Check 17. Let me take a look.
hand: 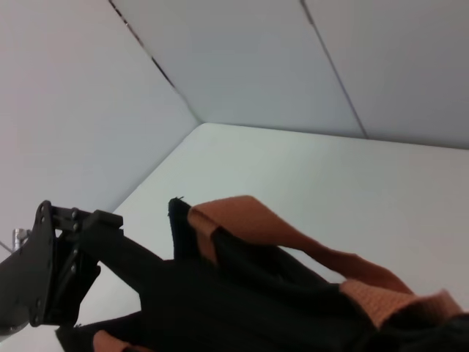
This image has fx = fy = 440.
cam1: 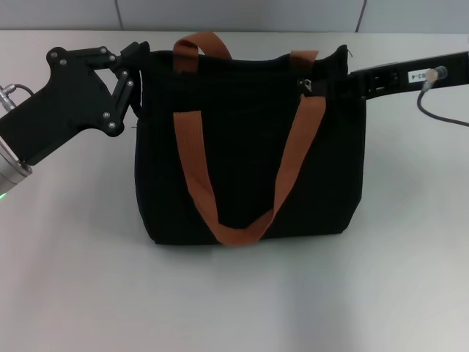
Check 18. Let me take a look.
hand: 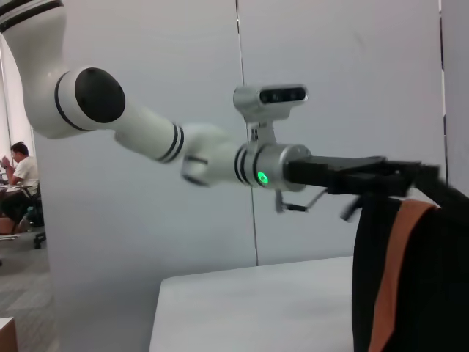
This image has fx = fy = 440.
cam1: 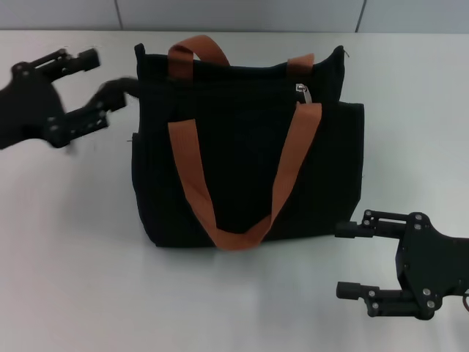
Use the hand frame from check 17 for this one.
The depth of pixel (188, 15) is 24.2 inches.
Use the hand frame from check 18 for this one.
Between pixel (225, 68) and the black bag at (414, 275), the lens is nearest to the black bag at (414, 275).
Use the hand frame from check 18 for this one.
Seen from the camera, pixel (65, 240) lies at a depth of 32.4 inches.
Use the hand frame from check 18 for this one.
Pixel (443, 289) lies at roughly 11.8 inches from the camera.
